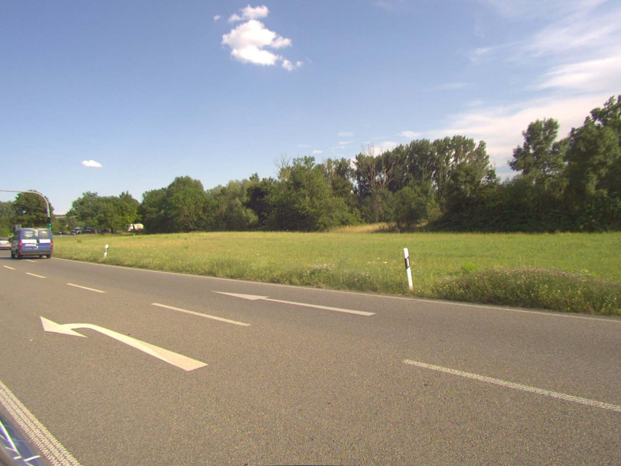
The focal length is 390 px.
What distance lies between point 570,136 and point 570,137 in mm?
133

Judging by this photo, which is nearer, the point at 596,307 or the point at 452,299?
the point at 596,307

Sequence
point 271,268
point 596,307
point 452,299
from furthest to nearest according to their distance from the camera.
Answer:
point 271,268
point 452,299
point 596,307

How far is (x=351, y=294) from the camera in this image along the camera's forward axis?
8998mm

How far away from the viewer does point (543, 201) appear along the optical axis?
121 feet

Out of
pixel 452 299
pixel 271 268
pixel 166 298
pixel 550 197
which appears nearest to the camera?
pixel 452 299

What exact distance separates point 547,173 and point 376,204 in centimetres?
3894

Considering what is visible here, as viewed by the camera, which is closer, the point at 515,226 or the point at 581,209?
the point at 581,209

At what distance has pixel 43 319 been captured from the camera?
7048 mm

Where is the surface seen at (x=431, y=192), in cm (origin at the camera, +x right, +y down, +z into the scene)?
(2053, -675, 6606)

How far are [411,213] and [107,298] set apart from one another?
4240 centimetres

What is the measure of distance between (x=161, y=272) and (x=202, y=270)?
2.60 metres

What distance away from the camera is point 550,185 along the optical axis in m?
37.2

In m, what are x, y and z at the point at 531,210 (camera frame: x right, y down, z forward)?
(21.39, -2.11, 37.67)

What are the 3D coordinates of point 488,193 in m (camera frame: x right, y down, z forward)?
(18.52, -4.04, 40.40)

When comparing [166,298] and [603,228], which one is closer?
[166,298]

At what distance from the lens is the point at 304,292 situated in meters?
9.65

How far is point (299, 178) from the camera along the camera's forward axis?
246 ft

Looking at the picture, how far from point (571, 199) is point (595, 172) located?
9.42ft

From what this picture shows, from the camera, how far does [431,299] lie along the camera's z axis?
8.22m

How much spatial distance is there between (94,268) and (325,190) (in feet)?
179

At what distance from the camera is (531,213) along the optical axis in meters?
37.7

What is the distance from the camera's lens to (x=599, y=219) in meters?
33.4
